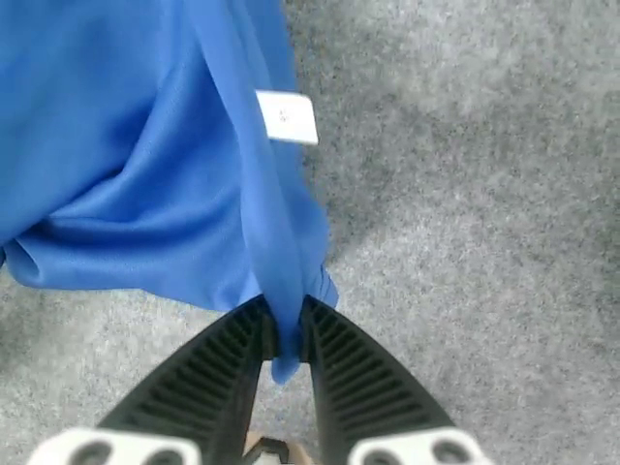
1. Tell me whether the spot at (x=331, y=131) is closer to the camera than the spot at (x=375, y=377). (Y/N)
N.
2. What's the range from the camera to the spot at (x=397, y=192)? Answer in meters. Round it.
I'd say 0.21 meters.
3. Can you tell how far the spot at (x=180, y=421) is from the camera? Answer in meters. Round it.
I'd estimate 0.08 meters.
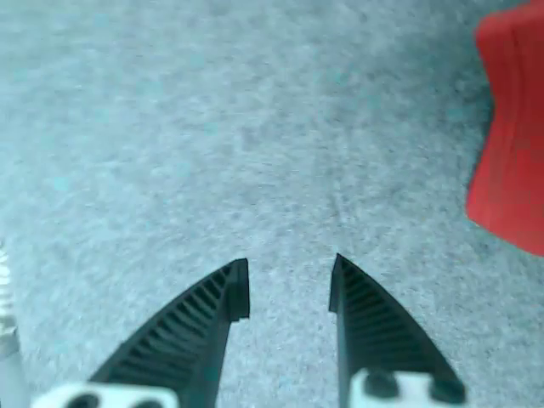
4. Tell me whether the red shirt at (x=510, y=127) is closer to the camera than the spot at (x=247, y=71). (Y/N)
Y.
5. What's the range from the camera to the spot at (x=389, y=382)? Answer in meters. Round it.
I'd say 0.08 meters.
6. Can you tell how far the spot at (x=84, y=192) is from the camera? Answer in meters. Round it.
I'd estimate 0.37 meters.
